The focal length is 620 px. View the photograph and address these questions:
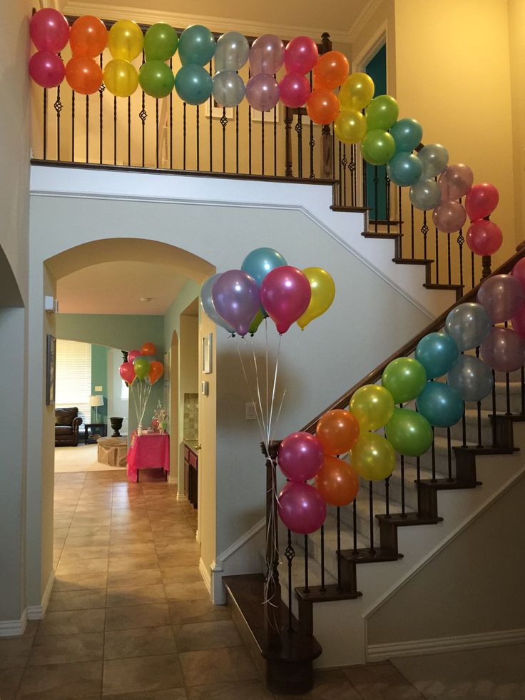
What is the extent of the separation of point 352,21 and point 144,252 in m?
4.35

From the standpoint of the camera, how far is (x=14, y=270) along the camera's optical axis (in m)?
3.61

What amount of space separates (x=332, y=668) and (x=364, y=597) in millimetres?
426

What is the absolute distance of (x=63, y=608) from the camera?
14.7 ft

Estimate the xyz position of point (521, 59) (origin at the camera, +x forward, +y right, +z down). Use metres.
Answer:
(6.27, 2.61, -2.92)

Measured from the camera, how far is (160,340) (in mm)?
11953

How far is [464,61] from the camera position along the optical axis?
6.39 m

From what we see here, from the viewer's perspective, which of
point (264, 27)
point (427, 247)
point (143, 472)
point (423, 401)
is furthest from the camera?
point (143, 472)

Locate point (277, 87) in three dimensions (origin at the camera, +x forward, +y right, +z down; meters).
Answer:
(4.29, 0.10, -1.81)

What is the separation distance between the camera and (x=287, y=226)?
15.8 feet

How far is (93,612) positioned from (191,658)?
3.46 ft

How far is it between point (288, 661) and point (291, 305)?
1.83 meters

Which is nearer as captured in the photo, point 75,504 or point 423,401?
point 423,401

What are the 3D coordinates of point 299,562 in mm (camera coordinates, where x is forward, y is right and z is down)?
(4121, 243, 1404)

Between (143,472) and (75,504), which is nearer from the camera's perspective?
(75,504)

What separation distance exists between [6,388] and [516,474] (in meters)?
3.26

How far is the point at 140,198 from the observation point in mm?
4523

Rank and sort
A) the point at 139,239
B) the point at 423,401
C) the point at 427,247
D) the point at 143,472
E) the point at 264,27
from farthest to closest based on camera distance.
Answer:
the point at 143,472
the point at 264,27
the point at 427,247
the point at 139,239
the point at 423,401

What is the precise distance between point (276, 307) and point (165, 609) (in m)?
2.54

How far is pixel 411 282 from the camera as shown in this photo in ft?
16.4

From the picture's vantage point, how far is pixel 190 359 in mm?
9125

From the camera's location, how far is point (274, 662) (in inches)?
129

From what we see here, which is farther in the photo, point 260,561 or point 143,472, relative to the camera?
point 143,472
